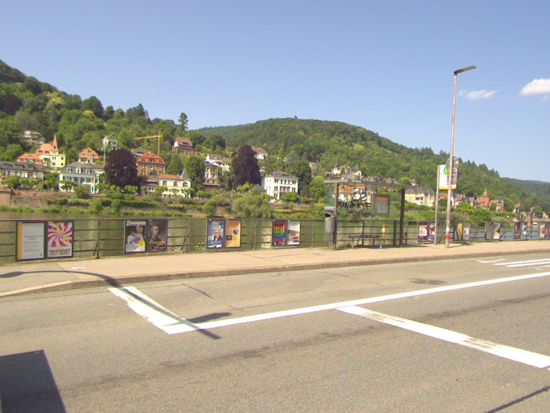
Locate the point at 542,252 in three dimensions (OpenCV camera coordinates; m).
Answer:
(10.21, 1.69, 16.64)

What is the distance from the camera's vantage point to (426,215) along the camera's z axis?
64.9 feet

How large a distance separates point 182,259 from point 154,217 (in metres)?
2.11

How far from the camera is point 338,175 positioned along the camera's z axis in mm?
14849

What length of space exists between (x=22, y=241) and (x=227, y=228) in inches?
242

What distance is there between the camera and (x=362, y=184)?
55.3ft

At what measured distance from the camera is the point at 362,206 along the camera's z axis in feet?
55.4

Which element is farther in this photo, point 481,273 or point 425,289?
point 481,273

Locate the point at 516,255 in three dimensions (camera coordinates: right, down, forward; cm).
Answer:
(828, 164, 1488)

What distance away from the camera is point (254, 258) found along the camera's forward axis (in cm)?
1073

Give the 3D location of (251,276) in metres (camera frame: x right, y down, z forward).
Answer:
(-0.54, 1.48, 8.86)

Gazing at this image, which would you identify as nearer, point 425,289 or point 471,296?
point 471,296

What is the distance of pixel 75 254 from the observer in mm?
10045

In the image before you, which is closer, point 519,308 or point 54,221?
point 519,308

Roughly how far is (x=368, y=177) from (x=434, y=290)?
7.69m

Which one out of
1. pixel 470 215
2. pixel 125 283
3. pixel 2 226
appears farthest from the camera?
pixel 470 215

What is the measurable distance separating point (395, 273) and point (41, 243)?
342 inches

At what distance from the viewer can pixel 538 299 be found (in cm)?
750

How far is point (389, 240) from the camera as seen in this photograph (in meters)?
18.2

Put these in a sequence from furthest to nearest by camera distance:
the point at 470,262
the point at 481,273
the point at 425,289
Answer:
the point at 470,262, the point at 481,273, the point at 425,289

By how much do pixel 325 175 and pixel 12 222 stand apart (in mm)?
10282

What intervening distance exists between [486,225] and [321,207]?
12.0 metres

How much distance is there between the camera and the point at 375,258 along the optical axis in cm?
1258
